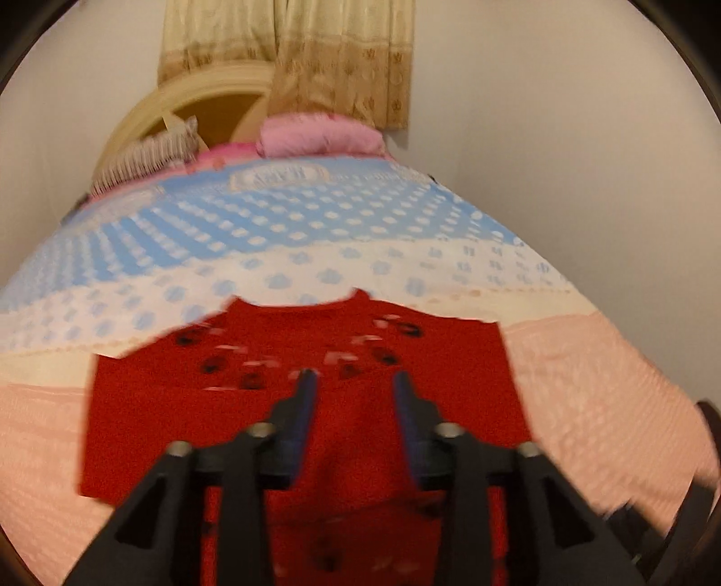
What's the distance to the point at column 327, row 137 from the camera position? roughly 1004 millimeters
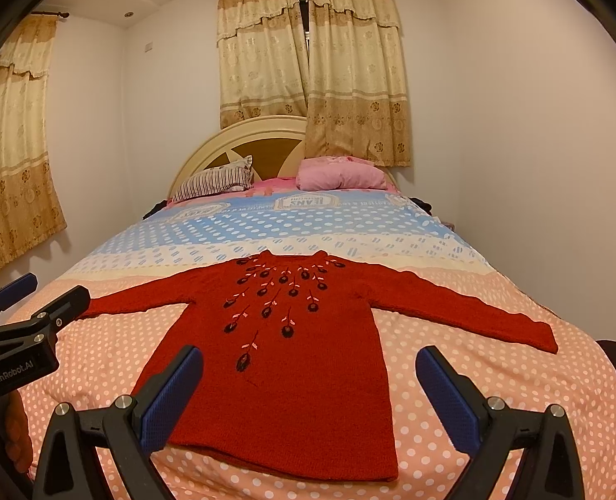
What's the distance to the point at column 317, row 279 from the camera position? roughly 545 millimeters
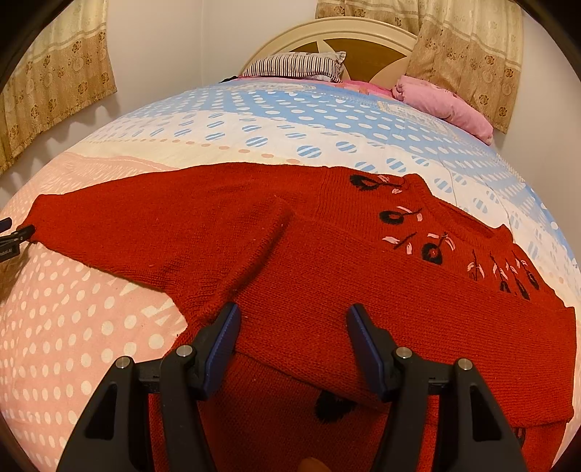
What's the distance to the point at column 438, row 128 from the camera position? roughly 559 millimeters
